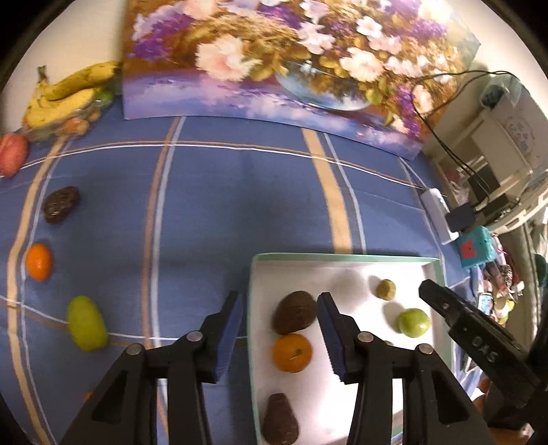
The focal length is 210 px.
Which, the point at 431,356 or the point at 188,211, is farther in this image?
the point at 188,211

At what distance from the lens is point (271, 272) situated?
0.657 feet

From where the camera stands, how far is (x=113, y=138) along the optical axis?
20.1cm

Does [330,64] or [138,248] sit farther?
[330,64]

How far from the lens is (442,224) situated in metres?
0.32

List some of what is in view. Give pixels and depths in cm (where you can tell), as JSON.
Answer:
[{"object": "flower painting", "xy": [291, 61], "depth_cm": 21.1}, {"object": "red fruit", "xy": [12, 154]}, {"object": "green fruit", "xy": [86, 327]}, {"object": "large brown fruit", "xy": [294, 316], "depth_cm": 16.7}]

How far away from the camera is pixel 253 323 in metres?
0.18

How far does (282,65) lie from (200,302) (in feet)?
1.01

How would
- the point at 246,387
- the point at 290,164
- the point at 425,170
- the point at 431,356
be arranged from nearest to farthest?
the point at 431,356
the point at 246,387
the point at 290,164
the point at 425,170

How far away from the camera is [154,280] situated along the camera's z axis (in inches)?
6.52

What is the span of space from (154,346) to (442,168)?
759mm

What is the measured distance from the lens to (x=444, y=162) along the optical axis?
1.506 feet

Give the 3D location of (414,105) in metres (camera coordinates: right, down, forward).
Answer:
(0.262, -0.257, 0.273)

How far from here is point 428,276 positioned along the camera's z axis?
0.27 m

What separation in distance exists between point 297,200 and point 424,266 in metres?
0.23

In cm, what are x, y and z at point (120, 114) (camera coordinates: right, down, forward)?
(-25.1, -20.2, 22.0)

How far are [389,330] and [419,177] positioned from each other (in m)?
0.36

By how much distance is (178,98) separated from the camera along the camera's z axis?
0.22 meters
